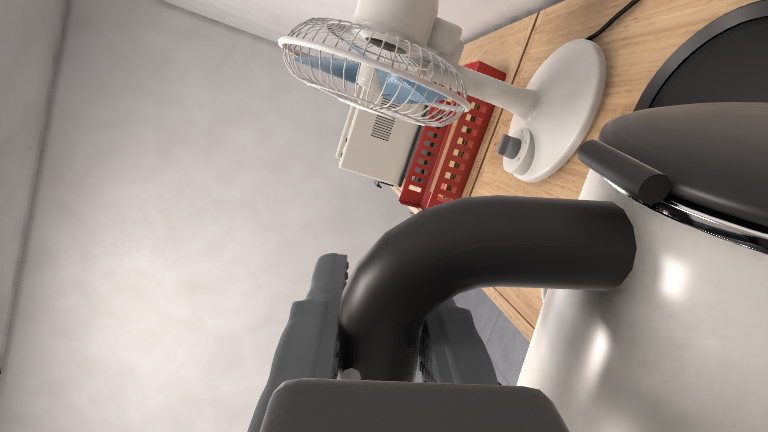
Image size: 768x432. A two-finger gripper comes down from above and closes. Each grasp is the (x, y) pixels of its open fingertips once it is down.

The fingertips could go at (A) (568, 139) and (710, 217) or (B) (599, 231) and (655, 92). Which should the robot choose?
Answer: A

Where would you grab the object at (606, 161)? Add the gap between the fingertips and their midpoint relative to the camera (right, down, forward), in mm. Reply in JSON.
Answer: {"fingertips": [[571, 137], [708, 212]], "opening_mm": 48, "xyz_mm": [60, -12, 108]}

